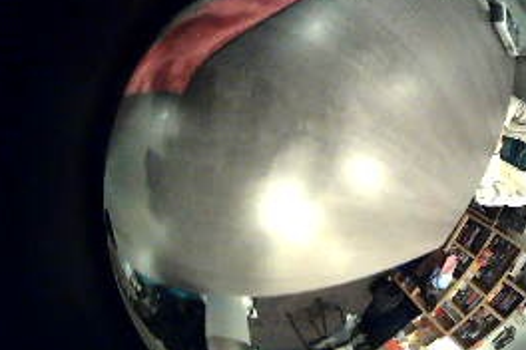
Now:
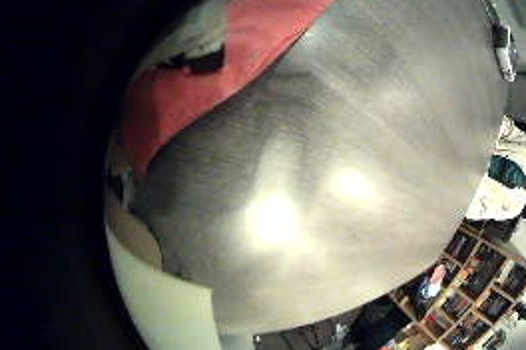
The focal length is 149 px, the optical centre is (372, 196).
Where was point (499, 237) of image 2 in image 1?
[513, 229]
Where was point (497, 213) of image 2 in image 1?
[510, 199]
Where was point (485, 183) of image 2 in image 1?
[497, 166]
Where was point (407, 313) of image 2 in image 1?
[417, 304]
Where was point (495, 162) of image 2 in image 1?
[507, 143]
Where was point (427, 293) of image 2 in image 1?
[437, 284]
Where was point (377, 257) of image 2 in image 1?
[370, 218]
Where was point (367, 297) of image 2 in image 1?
[364, 269]
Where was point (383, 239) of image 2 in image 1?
[375, 196]
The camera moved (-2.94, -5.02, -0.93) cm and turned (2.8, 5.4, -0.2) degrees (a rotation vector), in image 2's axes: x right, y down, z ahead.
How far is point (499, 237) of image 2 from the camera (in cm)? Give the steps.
Same point in image 1: (513, 229)
Lens distortion: too large to triangulate
Depth ~ 137.1 cm
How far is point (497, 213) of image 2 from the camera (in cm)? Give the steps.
Same point in image 1: (510, 199)
Lens distortion: too large to triangulate
Depth ~ 69.5 cm
